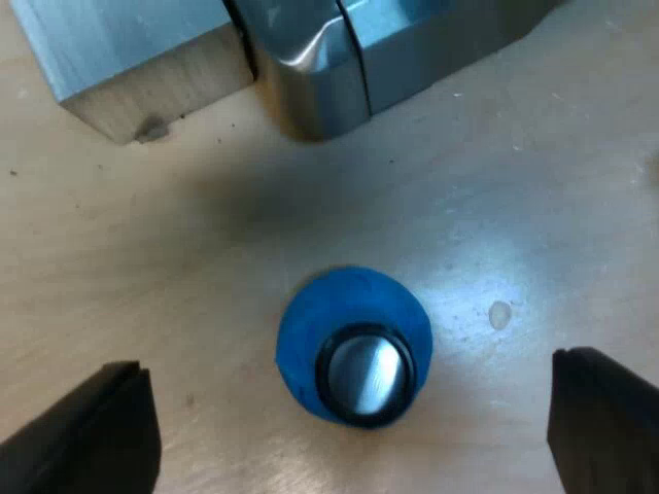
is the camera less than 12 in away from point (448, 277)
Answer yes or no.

yes

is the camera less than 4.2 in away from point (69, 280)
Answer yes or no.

no

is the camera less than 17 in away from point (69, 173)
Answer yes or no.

yes

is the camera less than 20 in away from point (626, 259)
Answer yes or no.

yes

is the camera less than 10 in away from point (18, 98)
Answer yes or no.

yes

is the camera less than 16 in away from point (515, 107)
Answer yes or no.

yes

